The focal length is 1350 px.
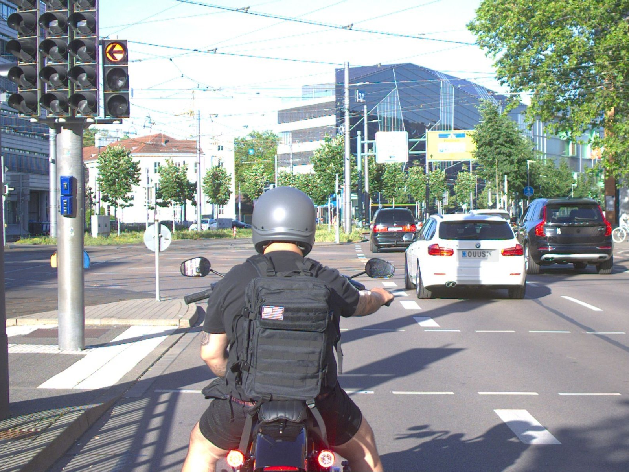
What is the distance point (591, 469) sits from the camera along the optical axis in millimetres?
8194

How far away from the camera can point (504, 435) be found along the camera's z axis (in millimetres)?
9281

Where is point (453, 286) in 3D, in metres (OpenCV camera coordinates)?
(2.22, 0.80, 21.53)

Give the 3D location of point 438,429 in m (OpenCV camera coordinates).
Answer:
(0.88, 1.36, 9.51)

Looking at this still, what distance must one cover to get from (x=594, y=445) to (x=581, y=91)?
61.2 meters

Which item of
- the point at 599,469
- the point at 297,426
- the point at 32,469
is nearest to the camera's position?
the point at 297,426

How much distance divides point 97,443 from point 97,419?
0.50 meters

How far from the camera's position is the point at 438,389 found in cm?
1164

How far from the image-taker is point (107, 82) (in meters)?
13.7

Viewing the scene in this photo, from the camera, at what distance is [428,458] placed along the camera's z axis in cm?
844

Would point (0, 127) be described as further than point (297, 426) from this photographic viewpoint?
Yes

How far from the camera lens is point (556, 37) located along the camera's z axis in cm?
6667

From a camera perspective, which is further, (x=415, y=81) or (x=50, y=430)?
(x=415, y=81)

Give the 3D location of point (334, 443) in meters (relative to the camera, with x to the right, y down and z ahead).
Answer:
(0.08, 0.81, 5.33)

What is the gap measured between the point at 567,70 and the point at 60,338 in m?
59.5

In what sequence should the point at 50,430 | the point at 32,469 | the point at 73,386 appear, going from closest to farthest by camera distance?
the point at 32,469
the point at 50,430
the point at 73,386

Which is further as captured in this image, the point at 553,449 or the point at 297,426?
the point at 553,449

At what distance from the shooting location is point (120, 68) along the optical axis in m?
13.8

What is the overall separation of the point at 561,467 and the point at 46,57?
7.63 meters

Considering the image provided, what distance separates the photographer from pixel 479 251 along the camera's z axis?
21.5 metres

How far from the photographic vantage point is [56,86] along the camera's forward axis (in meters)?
14.2

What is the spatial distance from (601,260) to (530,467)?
22.0 m

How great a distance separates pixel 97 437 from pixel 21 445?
105cm
